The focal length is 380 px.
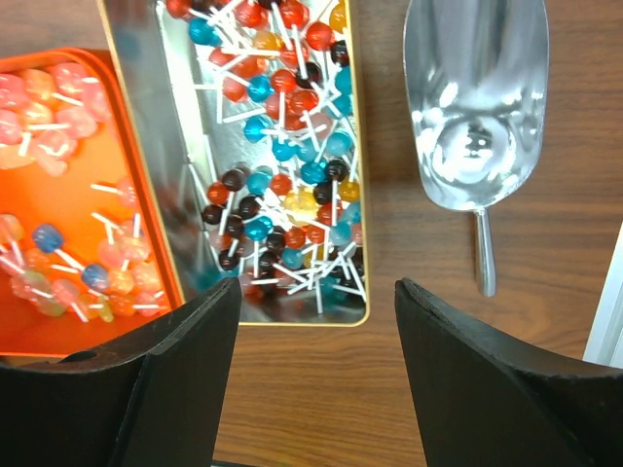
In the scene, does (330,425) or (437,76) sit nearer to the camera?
(437,76)

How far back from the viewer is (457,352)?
85 mm

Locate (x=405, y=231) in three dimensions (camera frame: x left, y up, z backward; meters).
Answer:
(-0.055, 0.005, -0.244)

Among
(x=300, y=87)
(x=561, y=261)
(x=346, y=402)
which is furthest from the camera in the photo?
(x=346, y=402)

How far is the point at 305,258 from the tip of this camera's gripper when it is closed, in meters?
0.101

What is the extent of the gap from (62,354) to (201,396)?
220 millimetres

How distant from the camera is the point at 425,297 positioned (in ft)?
0.392

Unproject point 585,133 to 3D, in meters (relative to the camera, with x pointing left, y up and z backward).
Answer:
(-0.144, 0.057, -0.204)

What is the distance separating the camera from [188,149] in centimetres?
24.3

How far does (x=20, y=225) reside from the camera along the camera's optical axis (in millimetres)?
292

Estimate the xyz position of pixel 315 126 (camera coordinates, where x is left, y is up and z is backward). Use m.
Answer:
(0.002, 0.063, -0.213)

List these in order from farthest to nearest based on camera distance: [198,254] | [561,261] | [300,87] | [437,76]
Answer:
[198,254]
[561,261]
[300,87]
[437,76]

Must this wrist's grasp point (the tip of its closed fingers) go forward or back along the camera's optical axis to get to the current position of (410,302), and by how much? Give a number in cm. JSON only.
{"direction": "back", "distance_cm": 2.2}

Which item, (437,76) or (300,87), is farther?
(300,87)

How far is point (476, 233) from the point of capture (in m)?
0.220

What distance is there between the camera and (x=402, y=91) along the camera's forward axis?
0.212 metres

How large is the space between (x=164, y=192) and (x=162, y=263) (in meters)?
0.044

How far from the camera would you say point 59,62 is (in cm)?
22.7

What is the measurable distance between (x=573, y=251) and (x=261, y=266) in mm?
196

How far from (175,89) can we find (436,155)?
6.22 inches

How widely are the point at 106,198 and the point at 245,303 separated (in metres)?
0.126

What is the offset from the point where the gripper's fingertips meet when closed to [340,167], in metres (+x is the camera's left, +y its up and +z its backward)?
(-0.013, 0.060, -0.074)

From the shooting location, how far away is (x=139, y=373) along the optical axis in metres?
0.069

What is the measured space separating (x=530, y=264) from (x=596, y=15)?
13.6 cm

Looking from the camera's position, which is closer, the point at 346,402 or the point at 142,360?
the point at 142,360

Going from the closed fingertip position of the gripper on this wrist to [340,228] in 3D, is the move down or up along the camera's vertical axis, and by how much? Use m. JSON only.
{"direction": "up", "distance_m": 0.025}

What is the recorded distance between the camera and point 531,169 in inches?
7.48
